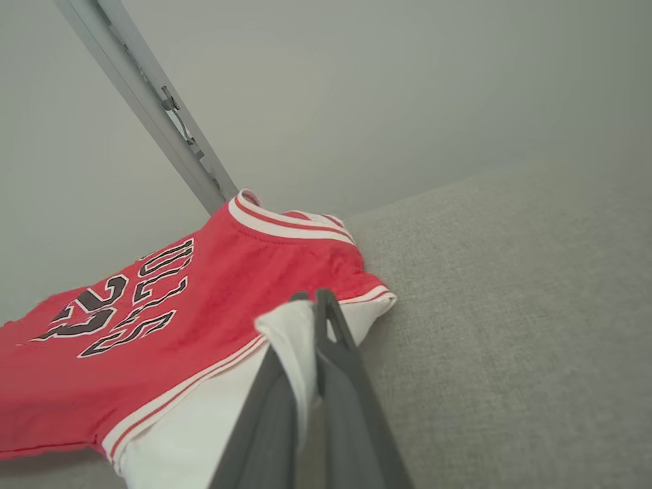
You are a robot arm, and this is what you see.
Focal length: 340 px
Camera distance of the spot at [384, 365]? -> 15.6 cm
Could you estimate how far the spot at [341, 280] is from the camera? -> 19.9 cm
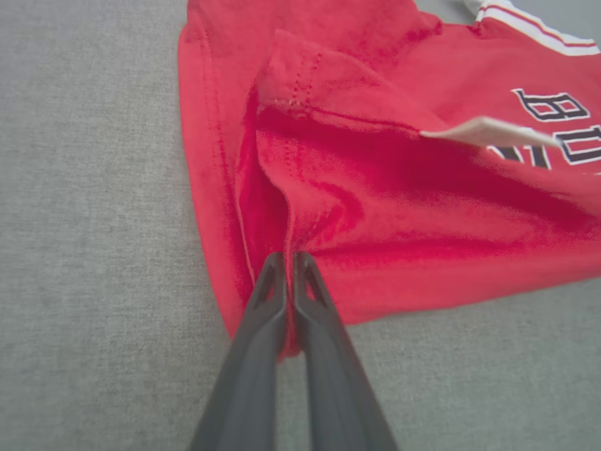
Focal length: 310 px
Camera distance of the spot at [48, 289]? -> 10.4 cm
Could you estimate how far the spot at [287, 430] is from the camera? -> 10.6 cm
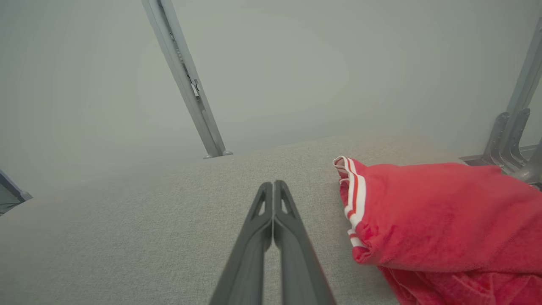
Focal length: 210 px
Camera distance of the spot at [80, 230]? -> 33.9 cm
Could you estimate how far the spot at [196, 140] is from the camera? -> 76.4 cm
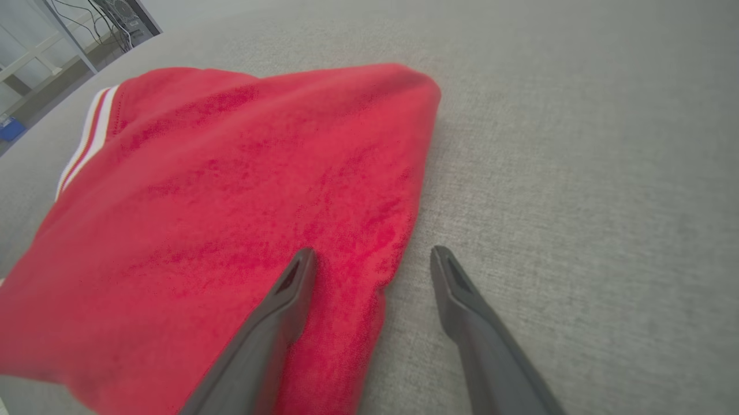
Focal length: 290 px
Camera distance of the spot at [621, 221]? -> 9.1 cm
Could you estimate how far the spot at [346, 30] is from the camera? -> 23.0 cm
